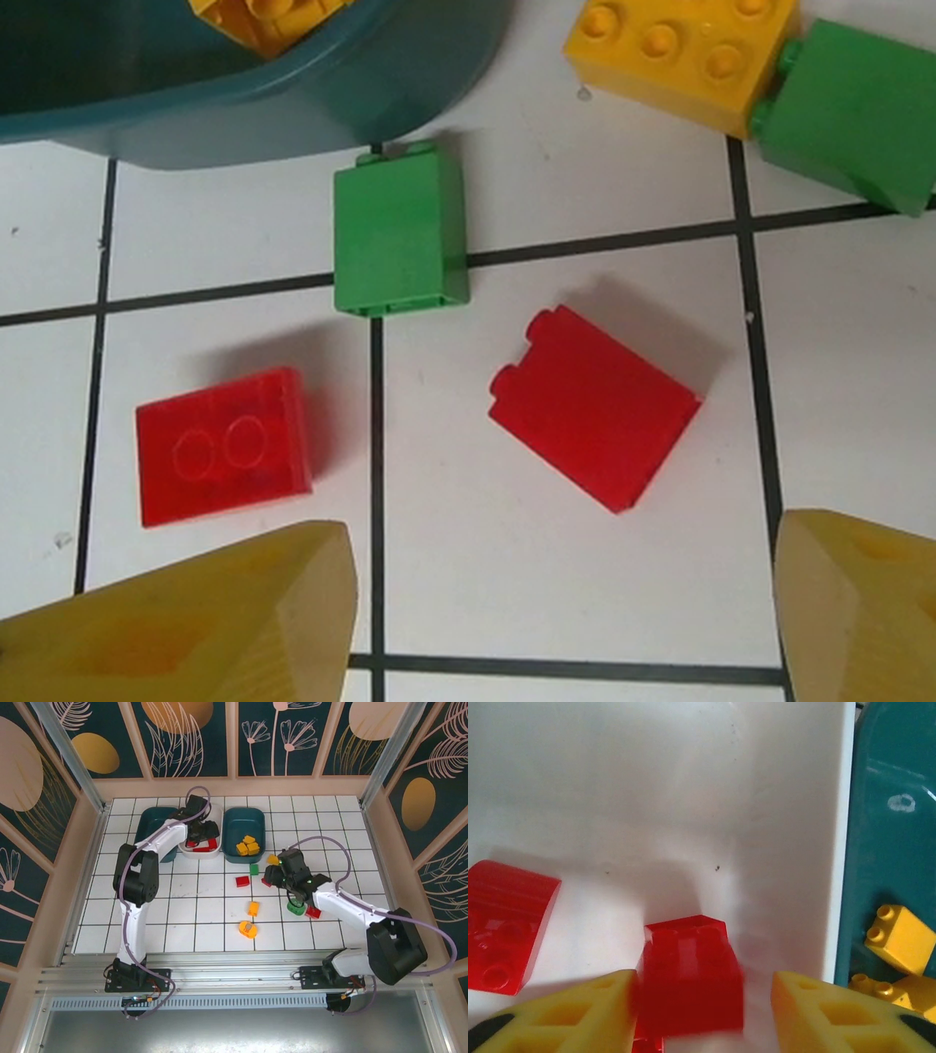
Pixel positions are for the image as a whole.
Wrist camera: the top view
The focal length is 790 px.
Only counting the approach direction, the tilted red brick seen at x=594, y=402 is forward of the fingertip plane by eight centimetres.
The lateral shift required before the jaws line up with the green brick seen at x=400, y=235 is four centimetres to the left.
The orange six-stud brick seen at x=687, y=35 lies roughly thirteen centimetres from the fingertips.
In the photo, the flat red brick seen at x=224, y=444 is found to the left of the gripper.
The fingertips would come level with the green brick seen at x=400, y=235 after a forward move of twelve centimetres.
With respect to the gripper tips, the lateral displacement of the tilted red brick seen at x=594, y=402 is one centimetre to the right.
